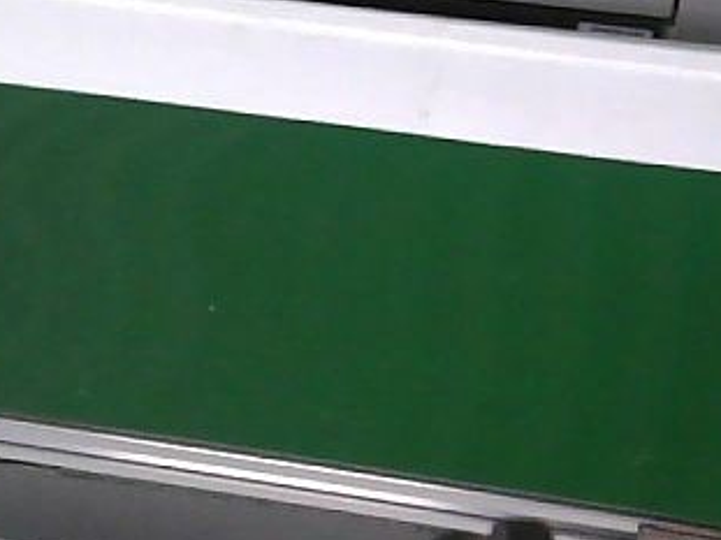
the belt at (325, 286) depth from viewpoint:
36.7 centimeters
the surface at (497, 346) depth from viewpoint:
34.5 centimeters
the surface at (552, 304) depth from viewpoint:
35.5 centimeters
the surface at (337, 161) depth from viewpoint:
41.0 centimeters
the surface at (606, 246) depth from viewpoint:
37.1 centimeters
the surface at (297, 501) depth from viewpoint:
32.5 centimeters
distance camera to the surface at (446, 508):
31.4 centimeters
